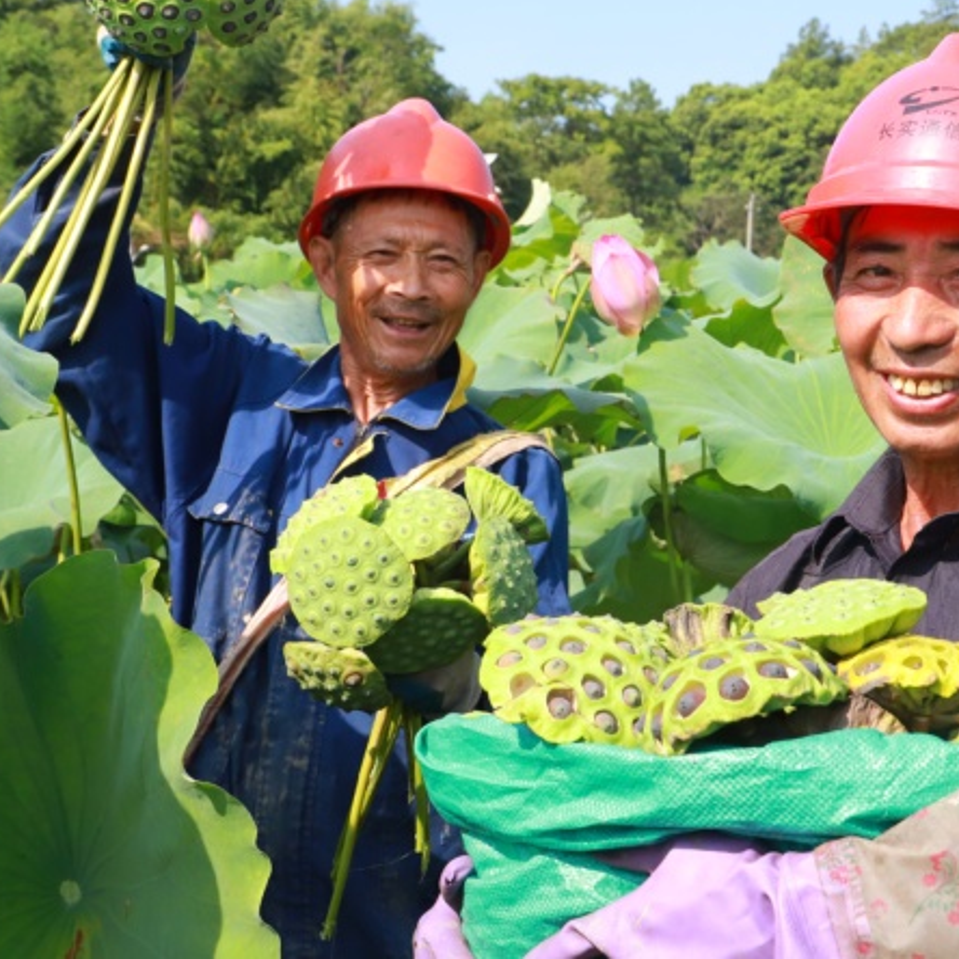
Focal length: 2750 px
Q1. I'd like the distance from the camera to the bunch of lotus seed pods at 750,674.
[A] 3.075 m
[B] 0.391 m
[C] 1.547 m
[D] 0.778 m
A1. [C]

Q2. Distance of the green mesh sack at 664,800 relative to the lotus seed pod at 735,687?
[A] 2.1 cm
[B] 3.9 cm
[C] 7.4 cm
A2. [C]

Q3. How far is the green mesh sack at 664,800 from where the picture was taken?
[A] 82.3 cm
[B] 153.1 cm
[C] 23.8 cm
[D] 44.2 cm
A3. [B]

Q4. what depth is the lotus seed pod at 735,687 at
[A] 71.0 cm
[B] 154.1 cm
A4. [B]

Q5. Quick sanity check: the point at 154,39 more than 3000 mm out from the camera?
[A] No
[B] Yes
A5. [A]

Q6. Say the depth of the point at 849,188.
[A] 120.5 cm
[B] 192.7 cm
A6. [B]

